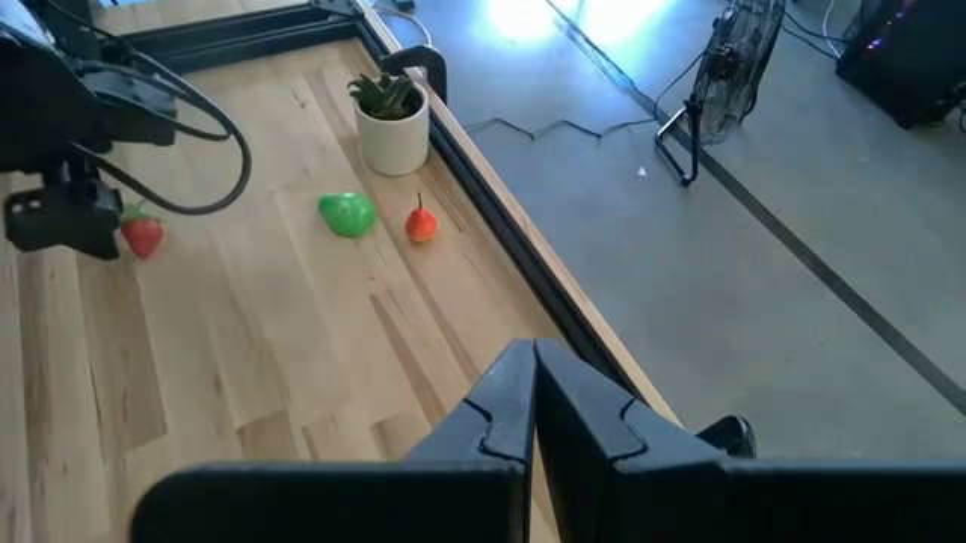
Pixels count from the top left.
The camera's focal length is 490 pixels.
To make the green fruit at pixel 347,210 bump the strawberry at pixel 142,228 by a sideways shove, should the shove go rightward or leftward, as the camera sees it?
leftward

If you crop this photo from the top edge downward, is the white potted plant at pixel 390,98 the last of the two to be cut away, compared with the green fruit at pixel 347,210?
no

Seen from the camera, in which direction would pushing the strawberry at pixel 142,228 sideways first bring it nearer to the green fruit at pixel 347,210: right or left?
right

